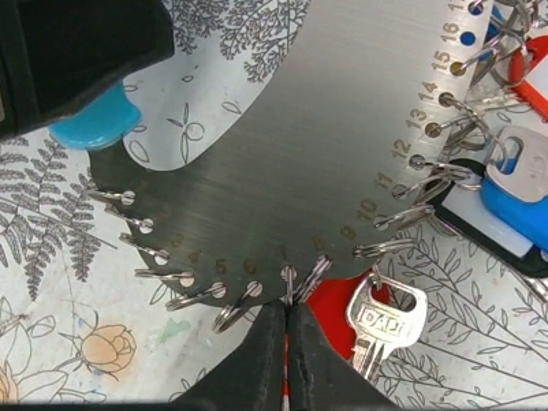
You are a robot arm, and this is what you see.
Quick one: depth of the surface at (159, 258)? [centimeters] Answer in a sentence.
The camera is separated from the surface at (159, 258) by 16.0 cm.
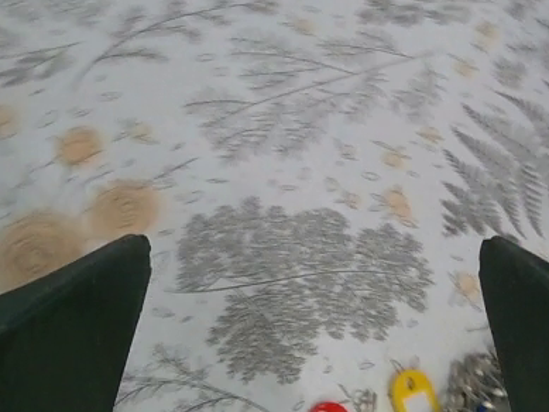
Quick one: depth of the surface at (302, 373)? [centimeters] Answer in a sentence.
The camera is separated from the surface at (302, 373) by 25.9 cm.
